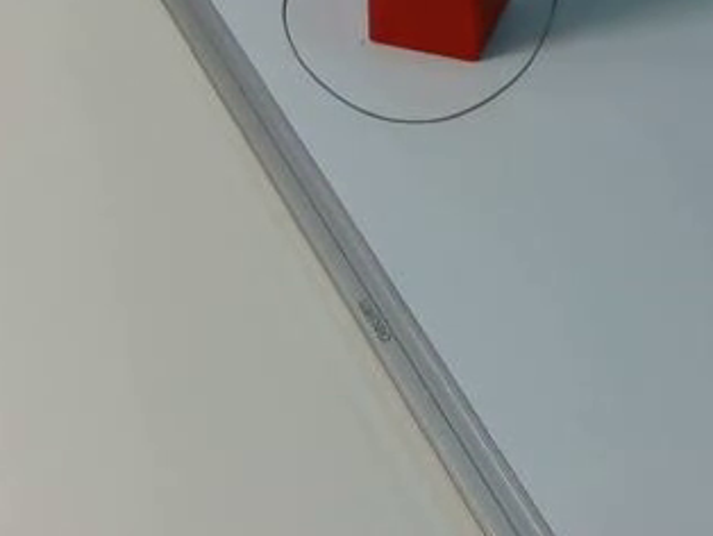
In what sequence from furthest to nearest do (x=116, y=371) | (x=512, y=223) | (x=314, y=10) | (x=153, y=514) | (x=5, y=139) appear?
(x=314, y=10) > (x=5, y=139) > (x=512, y=223) > (x=116, y=371) > (x=153, y=514)

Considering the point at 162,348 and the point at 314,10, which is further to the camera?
the point at 314,10

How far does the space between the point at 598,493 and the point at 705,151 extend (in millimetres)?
174

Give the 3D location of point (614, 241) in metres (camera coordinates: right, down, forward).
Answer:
(0.097, -0.010, 0.530)

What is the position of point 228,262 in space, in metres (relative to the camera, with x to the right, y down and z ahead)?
(-0.049, -0.002, 0.533)

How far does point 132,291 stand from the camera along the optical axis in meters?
0.52

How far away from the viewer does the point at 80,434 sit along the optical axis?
477 mm

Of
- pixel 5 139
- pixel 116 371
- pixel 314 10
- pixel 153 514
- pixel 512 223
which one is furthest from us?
pixel 314 10

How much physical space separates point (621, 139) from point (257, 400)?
191 millimetres

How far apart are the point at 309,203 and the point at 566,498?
165 millimetres

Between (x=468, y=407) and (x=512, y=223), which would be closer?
(x=468, y=407)

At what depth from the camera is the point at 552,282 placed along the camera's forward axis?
517 millimetres

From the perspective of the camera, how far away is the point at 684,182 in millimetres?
552

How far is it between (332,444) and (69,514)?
9.1cm

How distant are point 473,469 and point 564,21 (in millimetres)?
244

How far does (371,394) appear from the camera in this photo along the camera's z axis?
48.7 cm

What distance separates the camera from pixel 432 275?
0.52m

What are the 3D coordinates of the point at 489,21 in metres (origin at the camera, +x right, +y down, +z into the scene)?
(0.057, -0.105, 0.603)

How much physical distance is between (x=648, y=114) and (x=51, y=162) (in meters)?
0.25

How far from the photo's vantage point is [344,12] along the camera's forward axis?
63.1 cm

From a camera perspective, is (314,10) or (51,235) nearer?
(51,235)

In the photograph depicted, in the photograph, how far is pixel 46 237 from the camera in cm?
54.4

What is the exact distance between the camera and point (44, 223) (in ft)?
1.80
